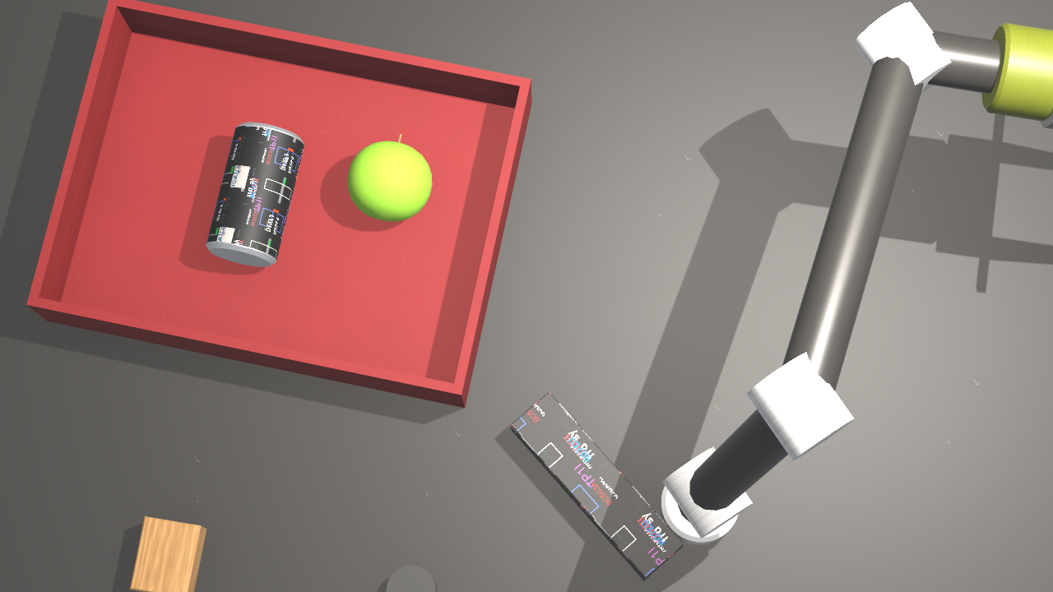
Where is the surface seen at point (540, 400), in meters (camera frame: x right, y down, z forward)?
(0.013, 0.094, 1.815)

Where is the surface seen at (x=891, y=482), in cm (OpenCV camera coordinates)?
(33.4, 17.1, 183.3)

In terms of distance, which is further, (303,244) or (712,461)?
(303,244)

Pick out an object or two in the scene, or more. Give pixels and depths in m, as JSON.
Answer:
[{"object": "block", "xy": [168, 557], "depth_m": 1.792}]

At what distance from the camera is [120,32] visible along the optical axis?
1889 mm

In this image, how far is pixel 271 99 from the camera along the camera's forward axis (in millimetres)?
1912

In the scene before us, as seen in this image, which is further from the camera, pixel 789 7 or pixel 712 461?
pixel 789 7

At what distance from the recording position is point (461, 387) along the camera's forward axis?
1779mm

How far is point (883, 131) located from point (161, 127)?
73.7 centimetres

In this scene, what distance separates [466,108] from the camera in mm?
1908

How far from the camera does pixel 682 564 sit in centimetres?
181.9

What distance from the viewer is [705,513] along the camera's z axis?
5.556 ft

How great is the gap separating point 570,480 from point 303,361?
0.858ft

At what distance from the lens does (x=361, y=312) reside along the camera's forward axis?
1868 millimetres

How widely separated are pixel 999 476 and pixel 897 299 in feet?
0.61

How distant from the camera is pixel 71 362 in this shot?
73.38 inches

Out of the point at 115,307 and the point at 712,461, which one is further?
the point at 115,307

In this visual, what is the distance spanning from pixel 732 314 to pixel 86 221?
613 millimetres
